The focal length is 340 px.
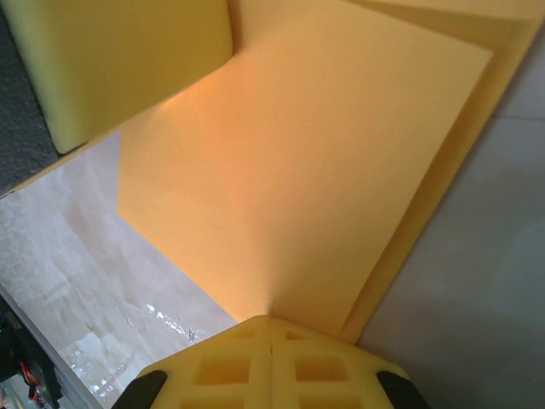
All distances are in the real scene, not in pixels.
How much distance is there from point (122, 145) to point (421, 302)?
0.104 metres

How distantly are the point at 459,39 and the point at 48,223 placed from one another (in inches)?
8.88

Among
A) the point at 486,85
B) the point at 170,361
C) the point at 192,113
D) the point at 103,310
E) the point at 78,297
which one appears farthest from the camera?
the point at 78,297

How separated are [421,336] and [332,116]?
0.046 metres

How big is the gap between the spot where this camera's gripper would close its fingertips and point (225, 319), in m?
0.021

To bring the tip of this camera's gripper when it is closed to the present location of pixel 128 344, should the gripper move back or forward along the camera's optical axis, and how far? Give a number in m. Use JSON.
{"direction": "forward", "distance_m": 0.079}

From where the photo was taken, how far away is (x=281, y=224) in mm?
79

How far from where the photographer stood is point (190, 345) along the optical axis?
0.419ft

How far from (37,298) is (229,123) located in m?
0.296

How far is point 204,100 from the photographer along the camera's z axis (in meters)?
0.083

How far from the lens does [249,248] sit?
0.089 meters

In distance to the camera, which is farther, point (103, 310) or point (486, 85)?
point (103, 310)

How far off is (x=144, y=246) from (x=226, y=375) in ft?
0.236

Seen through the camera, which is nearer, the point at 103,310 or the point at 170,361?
the point at 170,361

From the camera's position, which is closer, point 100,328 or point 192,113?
point 192,113

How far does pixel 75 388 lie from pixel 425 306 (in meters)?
0.343

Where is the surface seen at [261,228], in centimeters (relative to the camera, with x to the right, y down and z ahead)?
(-0.3, 0.5, 8.4)

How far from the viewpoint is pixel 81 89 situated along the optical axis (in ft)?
0.153

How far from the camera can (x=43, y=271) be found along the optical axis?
9.55 inches

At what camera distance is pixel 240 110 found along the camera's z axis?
77 mm

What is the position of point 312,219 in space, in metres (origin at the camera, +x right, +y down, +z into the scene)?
(0.009, 0.002, 0.073)

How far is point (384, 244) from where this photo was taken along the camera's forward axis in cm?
6.4

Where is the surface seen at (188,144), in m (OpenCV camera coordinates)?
(-0.023, -0.018, 0.093)

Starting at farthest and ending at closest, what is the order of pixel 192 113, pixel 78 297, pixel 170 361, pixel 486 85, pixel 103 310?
pixel 78 297 → pixel 103 310 → pixel 192 113 → pixel 170 361 → pixel 486 85

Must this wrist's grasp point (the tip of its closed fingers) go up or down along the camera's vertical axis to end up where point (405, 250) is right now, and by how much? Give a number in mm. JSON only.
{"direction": "up", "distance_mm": 28}

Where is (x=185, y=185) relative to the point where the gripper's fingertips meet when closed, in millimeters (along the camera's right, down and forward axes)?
(-27, -42, 6)

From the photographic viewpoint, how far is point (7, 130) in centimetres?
4.2
